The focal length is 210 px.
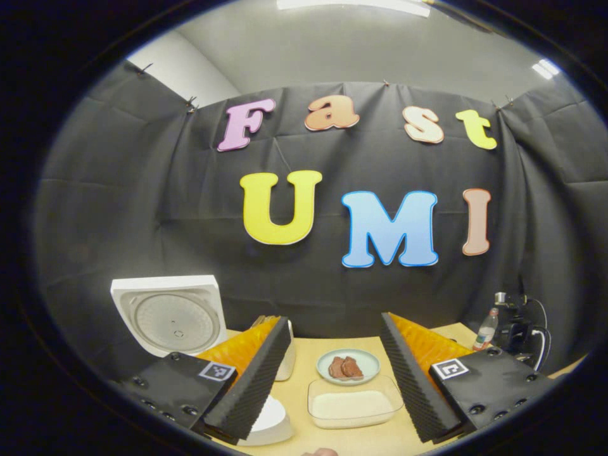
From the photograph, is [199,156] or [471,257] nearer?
[471,257]

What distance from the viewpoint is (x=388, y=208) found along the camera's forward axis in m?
0.717

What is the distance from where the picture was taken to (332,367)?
0.527m

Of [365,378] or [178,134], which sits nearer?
[365,378]

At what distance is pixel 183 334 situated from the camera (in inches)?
14.31

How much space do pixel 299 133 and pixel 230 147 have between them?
35.2cm

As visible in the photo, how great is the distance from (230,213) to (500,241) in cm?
121.2

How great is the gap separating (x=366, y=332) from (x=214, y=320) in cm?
64.8

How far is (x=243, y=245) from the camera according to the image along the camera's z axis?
2.703 ft

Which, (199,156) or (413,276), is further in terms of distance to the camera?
(199,156)

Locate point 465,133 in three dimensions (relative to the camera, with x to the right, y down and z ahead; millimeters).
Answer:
(740, -518, 622)

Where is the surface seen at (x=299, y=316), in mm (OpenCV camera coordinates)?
(-31, 432, 791)

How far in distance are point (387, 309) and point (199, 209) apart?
968 millimetres

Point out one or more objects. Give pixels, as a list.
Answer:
- open-lidded rice cooker (168,313)

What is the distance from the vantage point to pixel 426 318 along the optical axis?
67.9 cm

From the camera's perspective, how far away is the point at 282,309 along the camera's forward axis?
2.630 ft

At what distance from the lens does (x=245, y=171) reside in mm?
859

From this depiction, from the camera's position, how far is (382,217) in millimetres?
699
